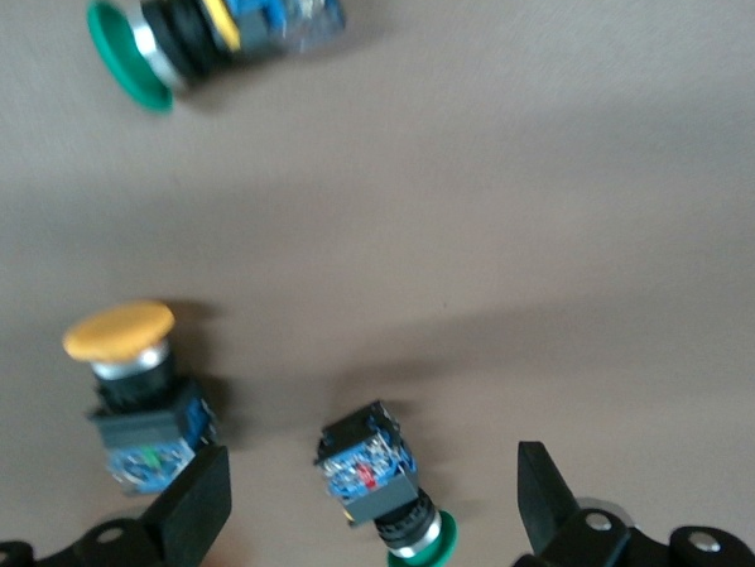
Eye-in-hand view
> from the fingertips, is the green-capped button near (380, 479) under 100 millimetres away
yes
